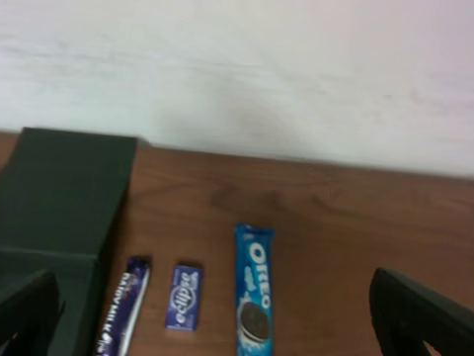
whats the distance to the blue packet at (255,326) from the gripper fingers
Use millimeters.
Approx. 334 millimetres
